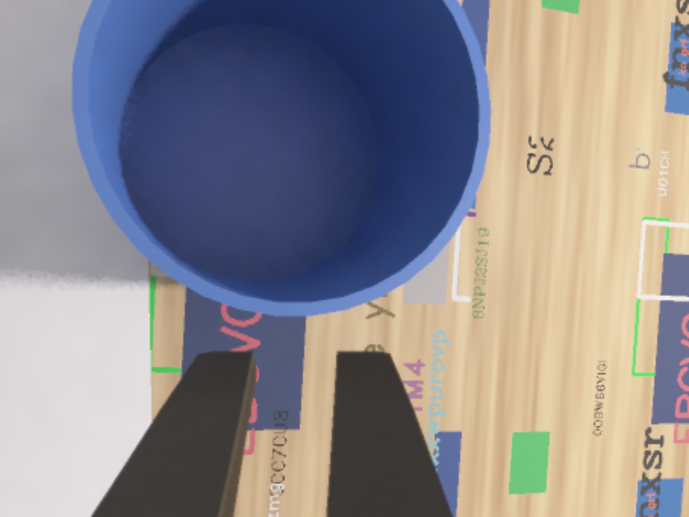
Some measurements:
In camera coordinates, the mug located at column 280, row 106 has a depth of 24 centimeters.
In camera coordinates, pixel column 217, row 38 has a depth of 23 centimeters.
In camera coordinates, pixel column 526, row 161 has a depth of 26 centimeters.
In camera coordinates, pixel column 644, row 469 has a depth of 28 centimeters.
